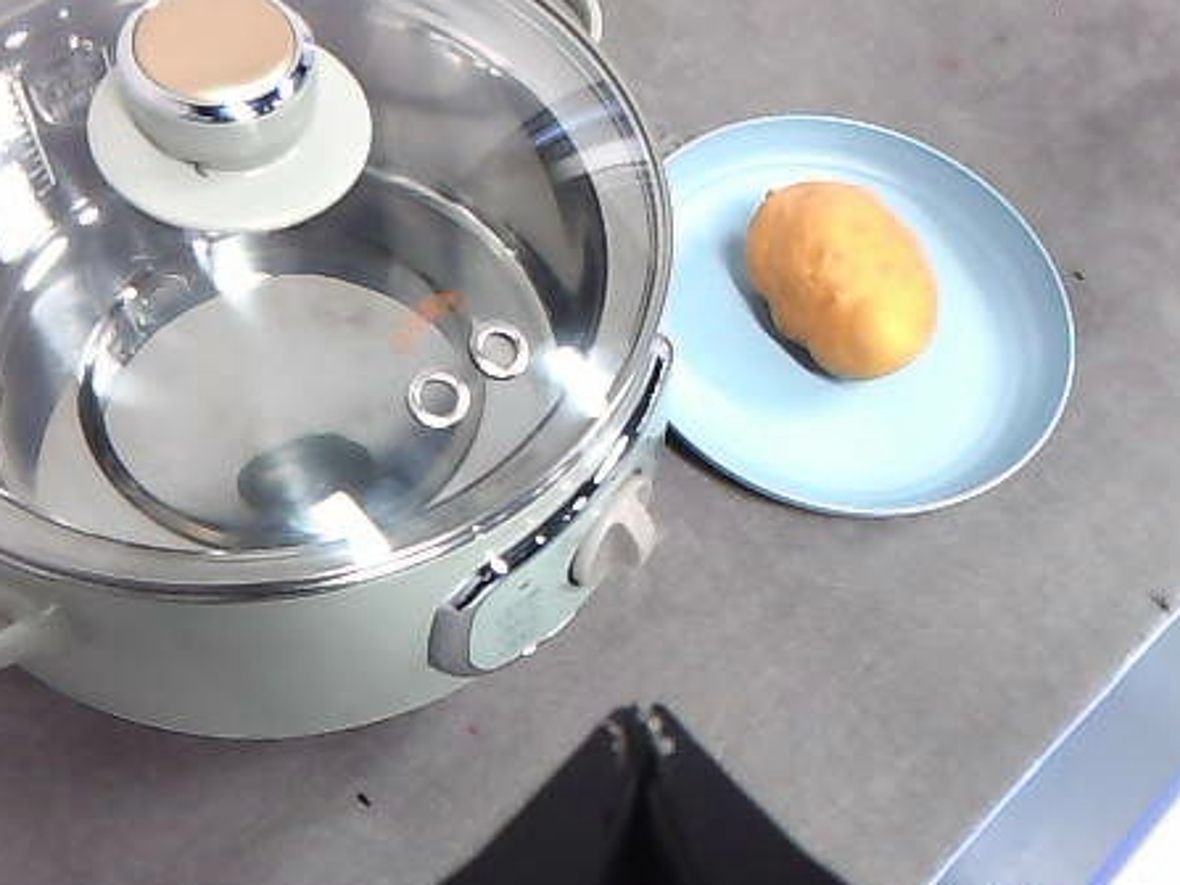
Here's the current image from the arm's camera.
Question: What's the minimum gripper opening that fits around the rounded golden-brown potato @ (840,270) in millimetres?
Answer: Close to 66 millimetres.

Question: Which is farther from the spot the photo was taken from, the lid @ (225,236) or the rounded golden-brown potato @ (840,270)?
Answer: The rounded golden-brown potato.

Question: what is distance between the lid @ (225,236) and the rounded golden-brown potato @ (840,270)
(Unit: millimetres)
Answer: Best guess: 249 millimetres.

